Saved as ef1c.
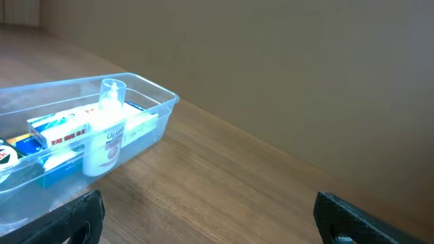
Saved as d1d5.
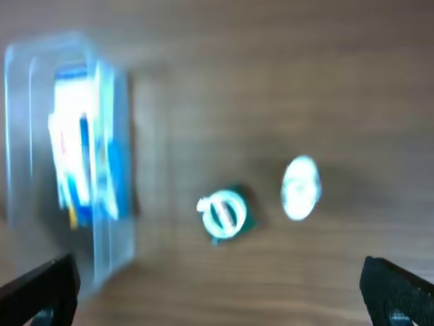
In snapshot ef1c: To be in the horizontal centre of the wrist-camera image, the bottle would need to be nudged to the right.
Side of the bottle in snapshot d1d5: right.
